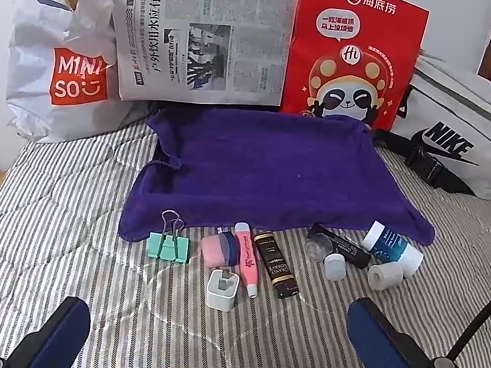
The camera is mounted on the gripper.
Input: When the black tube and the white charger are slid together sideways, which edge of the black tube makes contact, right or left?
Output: left
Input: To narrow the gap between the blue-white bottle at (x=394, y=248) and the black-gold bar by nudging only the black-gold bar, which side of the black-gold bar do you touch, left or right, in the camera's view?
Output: left
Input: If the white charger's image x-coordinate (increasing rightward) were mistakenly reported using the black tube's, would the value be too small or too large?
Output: too large
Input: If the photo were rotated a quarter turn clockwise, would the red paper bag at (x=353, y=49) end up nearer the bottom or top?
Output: bottom
